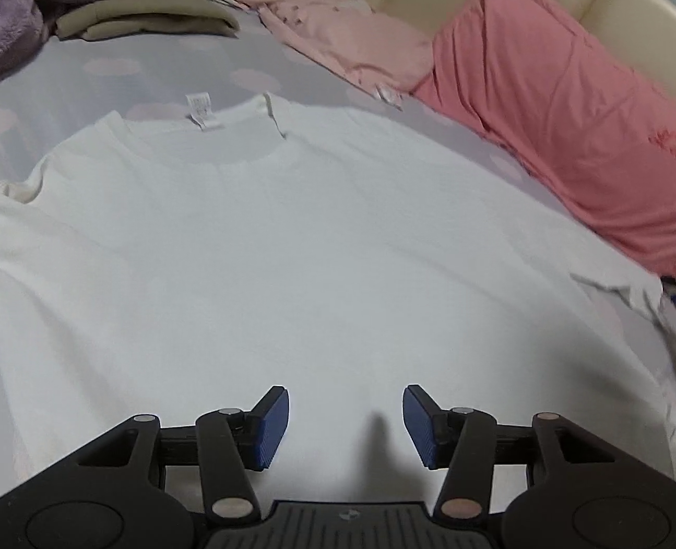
- What's the camera depth reading for the white T-shirt near 268,266 (m)?
- Maybe 0.197 meters.
- Point to the dotted grey sheet, then give the depth in m.
- 84,90, 0.246 meters
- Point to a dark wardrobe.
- I don't see any dark wardrobe in this image.
- At which pixel can you see the pink pillow, and how far away, in m?
- 580,126, 0.504 meters
- Find the pale pink garment and give the pixel.
- 346,42
